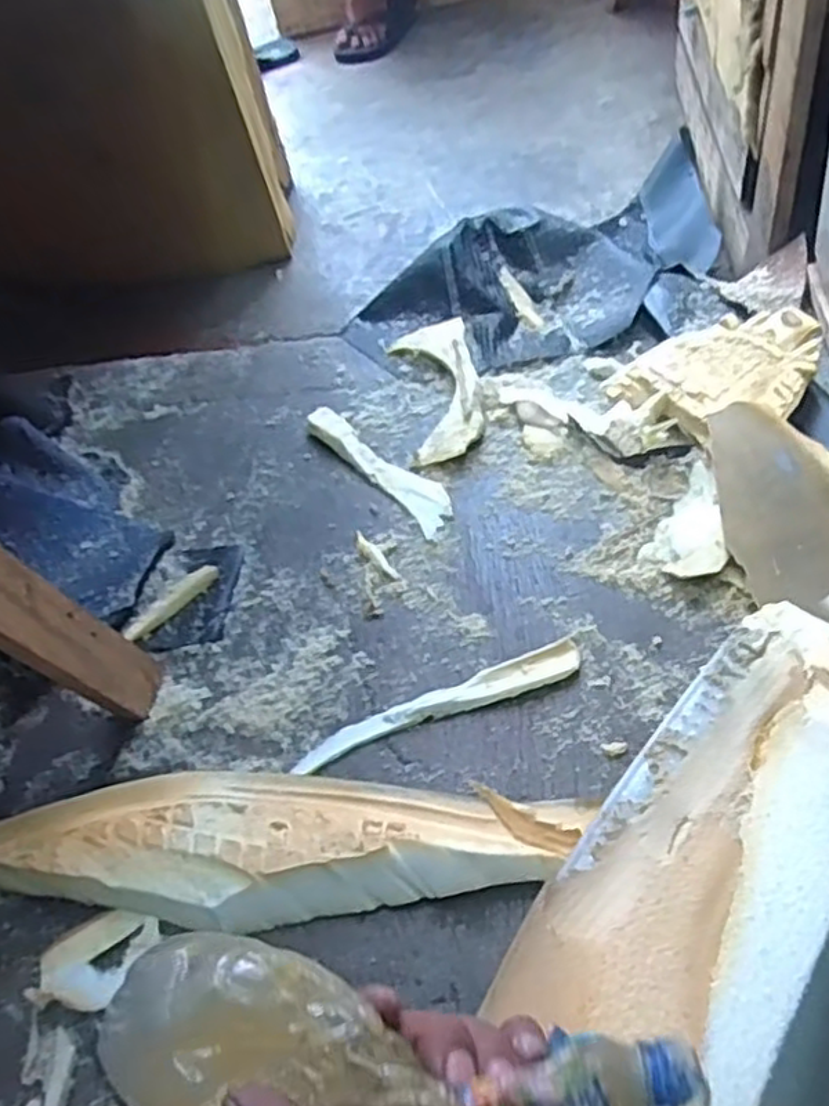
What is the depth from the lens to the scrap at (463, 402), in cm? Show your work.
Edges: (425, 326), (455, 460)
True size across the line of sight ≈ 15.5 cm
Size in pixels = √((455 − 425)² + (460 − 326)²) = 137 px
Focal length ≈ 860 px
Distance = focal length × true size / size in pixels = 860 × 15.5 / 137 = 97.3 cm
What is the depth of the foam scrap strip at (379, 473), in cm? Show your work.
Edges: (318, 407), (445, 522)
True size across the line of sight ≈ 18.4 cm
Size in pixels = √((445 − 318)² + (522 − 407)²) = 171 px
Distance = focal length × true size / size in pixels = 860 × 18.4 / 171 = 92.5 cm
